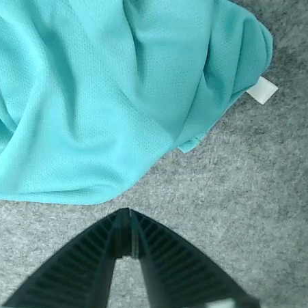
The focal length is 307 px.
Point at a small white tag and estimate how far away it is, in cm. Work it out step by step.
Pixel: (262, 90)
Opposite edges: (254, 98), (270, 82)
Span in the image = sqrt((270 - 254)^2 + (98 - 82)^2) = 23 px
Physical span: about 1.3 cm
Distance = focal length * physical span / span in the image = 307 * 1.3 / 23 = 17.4 cm
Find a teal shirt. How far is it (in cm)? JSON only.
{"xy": [67, 102], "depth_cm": 16.3}
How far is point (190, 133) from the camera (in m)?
0.18
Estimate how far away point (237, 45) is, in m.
0.15
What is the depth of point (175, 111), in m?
0.16
